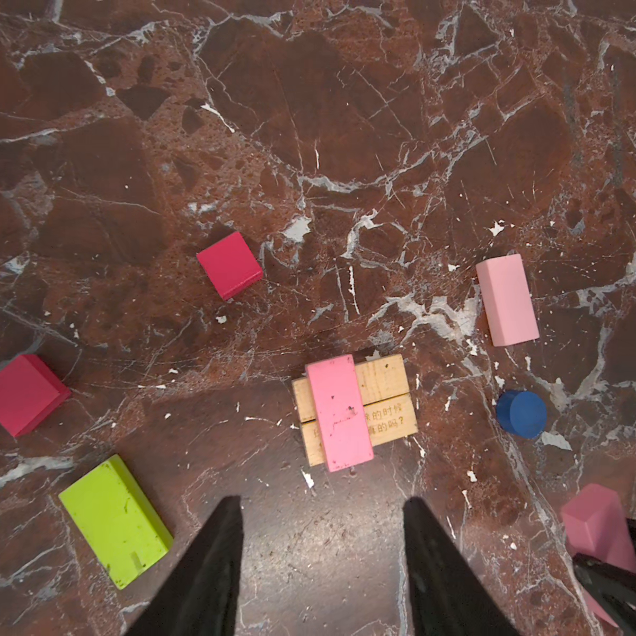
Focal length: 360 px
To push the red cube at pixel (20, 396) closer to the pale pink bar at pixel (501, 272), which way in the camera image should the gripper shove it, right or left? Right
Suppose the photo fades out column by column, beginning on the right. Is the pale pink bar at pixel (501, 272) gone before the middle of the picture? Yes
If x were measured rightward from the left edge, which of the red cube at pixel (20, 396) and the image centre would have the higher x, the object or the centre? The centre
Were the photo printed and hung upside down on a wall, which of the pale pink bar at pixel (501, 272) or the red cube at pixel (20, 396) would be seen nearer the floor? The pale pink bar
